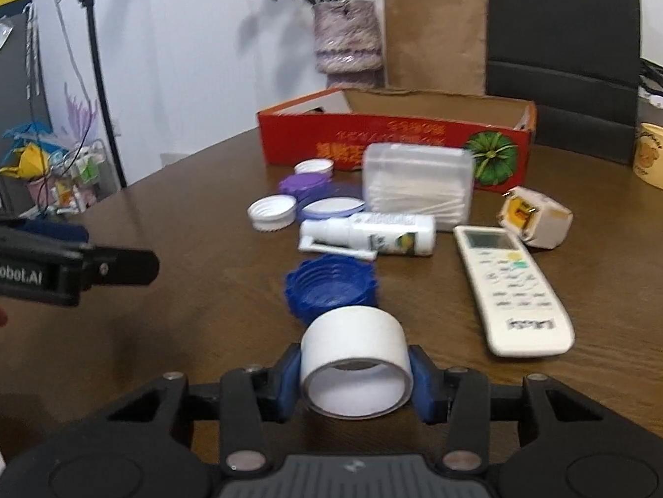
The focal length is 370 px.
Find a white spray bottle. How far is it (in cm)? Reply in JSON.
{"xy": [370, 235], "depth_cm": 25.9}
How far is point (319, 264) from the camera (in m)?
0.235
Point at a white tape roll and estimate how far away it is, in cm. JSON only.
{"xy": [355, 344], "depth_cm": 11.8}
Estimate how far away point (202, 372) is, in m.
0.187
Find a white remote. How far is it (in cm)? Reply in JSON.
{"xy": [516, 287], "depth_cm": 19.7}
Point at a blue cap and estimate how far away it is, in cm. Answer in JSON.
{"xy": [330, 287], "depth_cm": 22.6}
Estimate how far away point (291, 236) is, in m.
0.304
